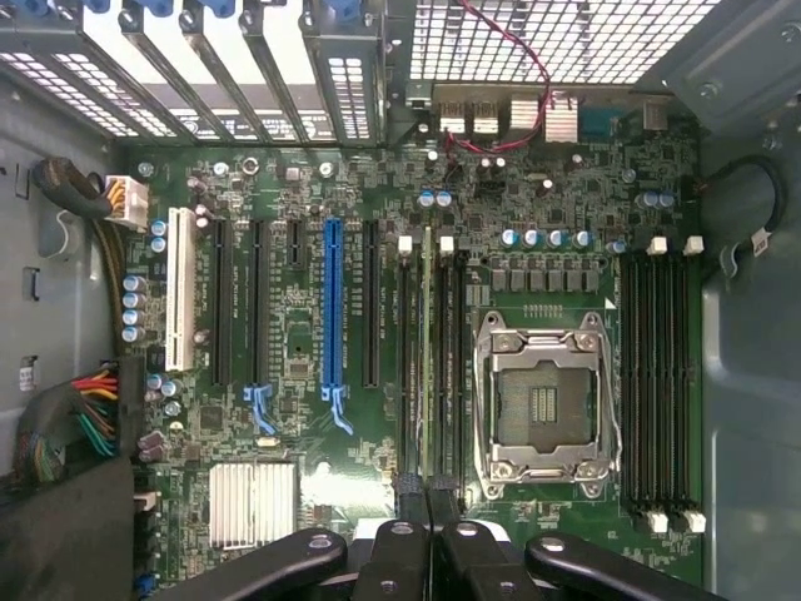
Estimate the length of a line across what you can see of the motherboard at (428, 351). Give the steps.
Real size ≈ 31.3 cm
Endpoints: (142, 353), (699, 351)
Size in pixels = √((699 − 142)² + (353 − 351)²) = 557 px
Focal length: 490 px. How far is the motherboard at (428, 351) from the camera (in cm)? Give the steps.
Distance = focal length × real size ÷ size in pixels = 490 × 31.3 ÷ 557 = 27.5 cm
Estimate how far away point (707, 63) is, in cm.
20.8
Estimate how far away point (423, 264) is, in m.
0.272
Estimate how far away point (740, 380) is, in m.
0.256
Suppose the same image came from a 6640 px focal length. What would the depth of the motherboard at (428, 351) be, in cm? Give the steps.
Distance = focal length × real size ÷ size in pixels = 6640 × 31.3 ÷ 557 = 373.1 cm
